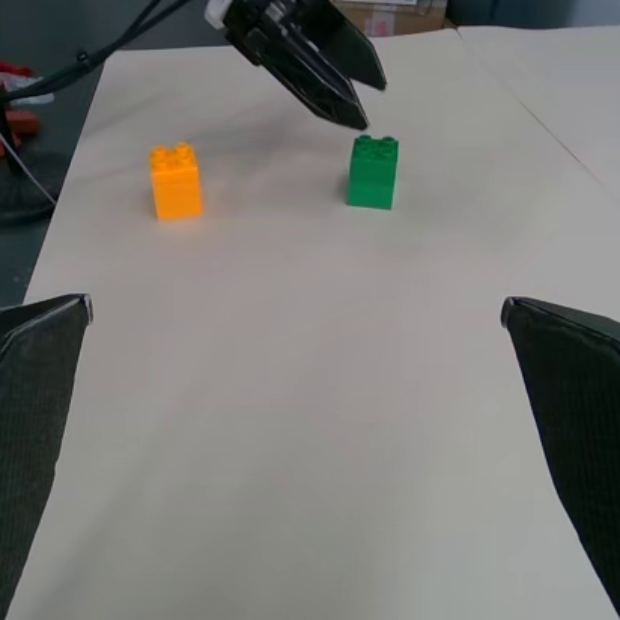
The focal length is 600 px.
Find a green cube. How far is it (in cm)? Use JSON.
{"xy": [370, 187], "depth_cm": 38.9}
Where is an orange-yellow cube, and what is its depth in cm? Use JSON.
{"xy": [176, 190], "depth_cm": 37.8}
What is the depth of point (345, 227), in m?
0.381
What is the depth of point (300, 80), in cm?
35.1
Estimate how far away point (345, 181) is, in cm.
42.3
